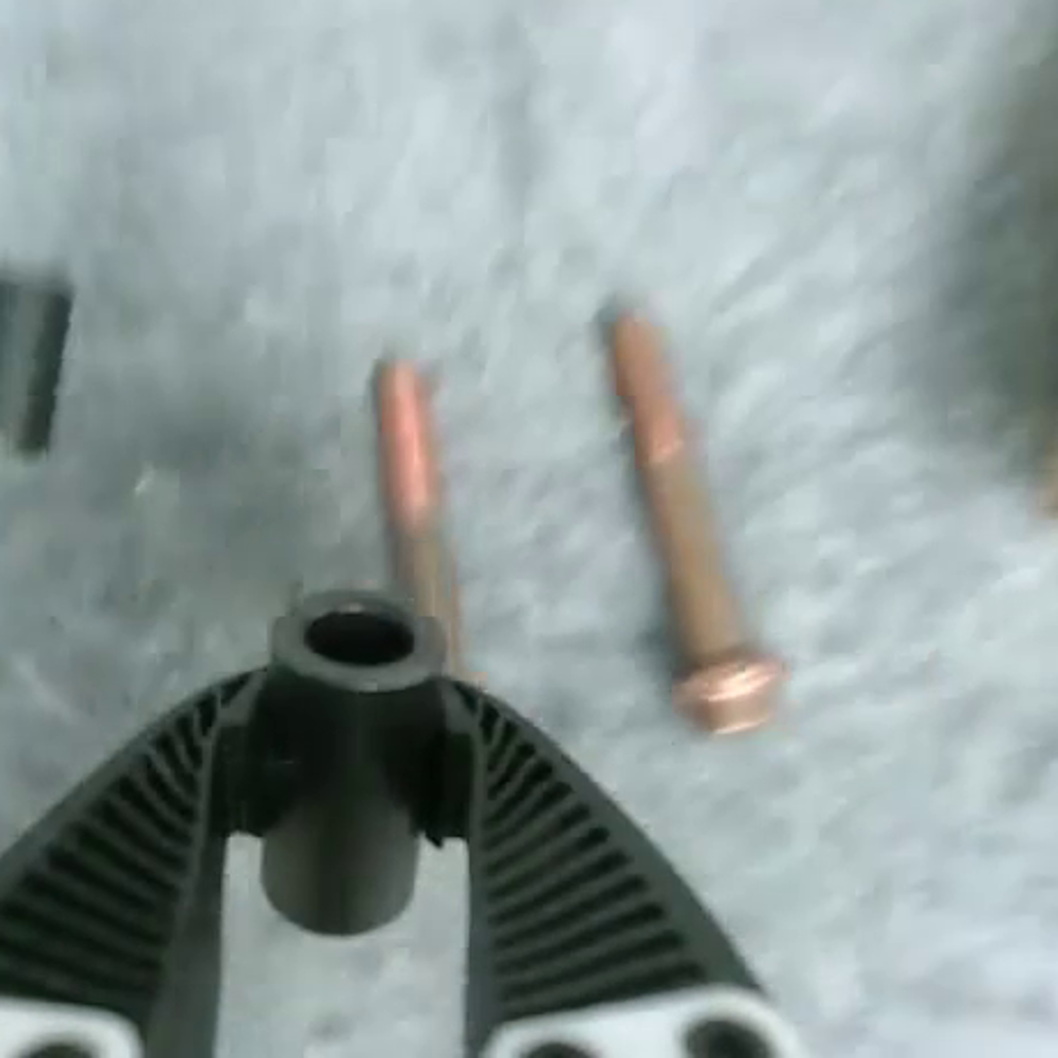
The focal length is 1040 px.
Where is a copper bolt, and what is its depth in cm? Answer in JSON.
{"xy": [727, 688], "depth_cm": 16.7}
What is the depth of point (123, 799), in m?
0.100
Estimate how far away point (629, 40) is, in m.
0.204
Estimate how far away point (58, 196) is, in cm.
22.9
